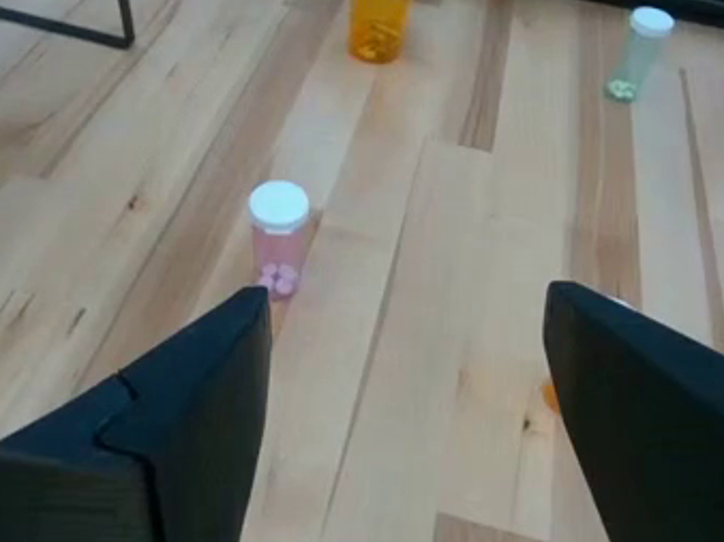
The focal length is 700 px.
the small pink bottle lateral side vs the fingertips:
left
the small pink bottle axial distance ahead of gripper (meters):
0.19
